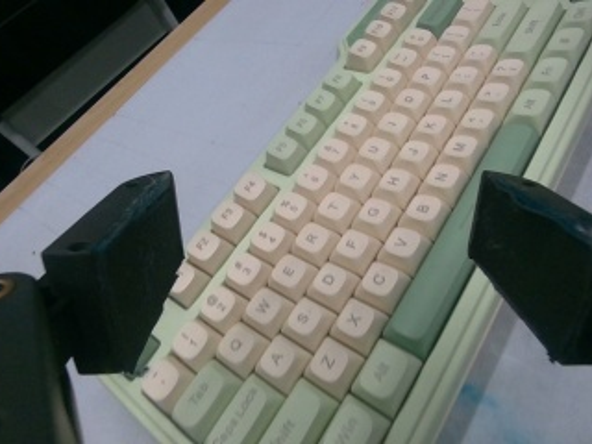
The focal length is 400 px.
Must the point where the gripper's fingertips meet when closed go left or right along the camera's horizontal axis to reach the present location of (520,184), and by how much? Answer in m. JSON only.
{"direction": "right", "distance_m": 0.045}

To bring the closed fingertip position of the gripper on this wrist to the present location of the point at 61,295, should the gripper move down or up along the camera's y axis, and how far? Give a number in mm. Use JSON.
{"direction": "down", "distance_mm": 18}

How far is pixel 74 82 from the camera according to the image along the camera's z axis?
1.519 metres

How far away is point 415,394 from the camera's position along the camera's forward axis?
14.0 centimetres

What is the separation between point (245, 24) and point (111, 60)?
1439 mm

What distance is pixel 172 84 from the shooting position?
38.9cm

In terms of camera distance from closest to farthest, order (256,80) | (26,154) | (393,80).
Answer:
(393,80) < (256,80) < (26,154)

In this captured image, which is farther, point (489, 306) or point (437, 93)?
point (437, 93)

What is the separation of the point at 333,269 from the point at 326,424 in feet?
0.196

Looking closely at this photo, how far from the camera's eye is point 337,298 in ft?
0.537

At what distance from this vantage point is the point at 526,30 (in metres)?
0.213

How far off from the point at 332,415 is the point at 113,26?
1.809 meters

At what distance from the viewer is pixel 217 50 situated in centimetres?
39.8

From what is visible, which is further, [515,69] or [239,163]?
[239,163]

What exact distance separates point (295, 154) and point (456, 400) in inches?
5.37

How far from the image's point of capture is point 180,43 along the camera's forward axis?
0.474m

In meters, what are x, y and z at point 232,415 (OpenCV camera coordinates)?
(-0.024, 0.072, 0.150)

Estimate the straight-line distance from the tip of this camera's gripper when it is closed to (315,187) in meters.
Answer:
0.090

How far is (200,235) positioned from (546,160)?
16.3cm

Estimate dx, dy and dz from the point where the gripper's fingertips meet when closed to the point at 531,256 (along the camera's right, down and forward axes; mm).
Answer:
(42, 12, -25)

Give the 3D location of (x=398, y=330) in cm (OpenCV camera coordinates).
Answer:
(3.8, 4.0, 14.7)

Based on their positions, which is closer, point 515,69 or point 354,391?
point 354,391

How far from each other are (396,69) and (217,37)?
0.253 meters

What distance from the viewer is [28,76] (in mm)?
1404

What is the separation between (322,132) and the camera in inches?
8.80

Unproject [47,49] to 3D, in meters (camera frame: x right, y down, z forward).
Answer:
(-0.875, -0.609, 1.426)

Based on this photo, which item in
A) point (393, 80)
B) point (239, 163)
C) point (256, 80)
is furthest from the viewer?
point (256, 80)
